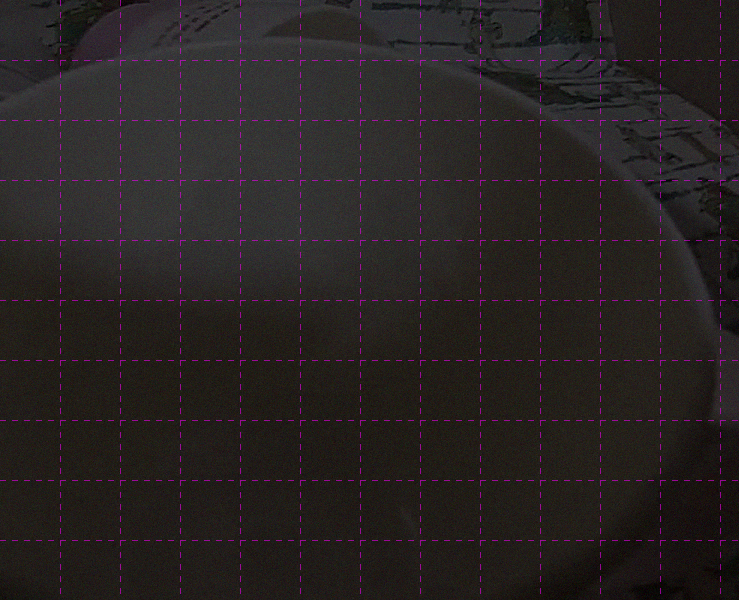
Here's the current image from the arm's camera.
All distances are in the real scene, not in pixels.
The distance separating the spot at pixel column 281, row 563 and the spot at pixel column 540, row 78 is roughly 36 cm.
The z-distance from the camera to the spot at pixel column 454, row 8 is 42 cm.
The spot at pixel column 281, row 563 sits 11 cm from the camera.
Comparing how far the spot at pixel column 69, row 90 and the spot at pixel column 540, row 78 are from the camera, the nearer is the spot at pixel column 69, row 90.
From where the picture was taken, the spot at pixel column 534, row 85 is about 36 cm away.
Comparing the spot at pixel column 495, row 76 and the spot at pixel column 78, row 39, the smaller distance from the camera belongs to the spot at pixel column 78, row 39.
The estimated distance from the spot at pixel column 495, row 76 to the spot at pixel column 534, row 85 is 3 cm.
